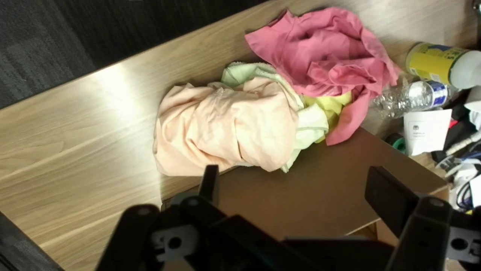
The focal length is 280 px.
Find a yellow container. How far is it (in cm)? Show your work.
Pixel: (432, 62)
Edge pixels: (441, 82), (447, 46)
Apparent size = √((447 − 441)² + (82 − 46)²) = 36 px
Real size ≈ 6.9 cm
Distance = focal length × real size / apparent size = 280 × 6.9 / 36 = 53.7 cm
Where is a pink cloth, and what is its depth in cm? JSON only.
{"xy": [327, 49], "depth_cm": 51.5}
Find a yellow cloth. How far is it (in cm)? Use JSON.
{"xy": [332, 107], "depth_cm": 56.8}
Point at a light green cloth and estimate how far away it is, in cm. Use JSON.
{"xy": [310, 124], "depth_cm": 51.2}
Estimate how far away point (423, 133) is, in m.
0.60
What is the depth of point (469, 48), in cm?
61.9
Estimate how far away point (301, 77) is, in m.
0.52
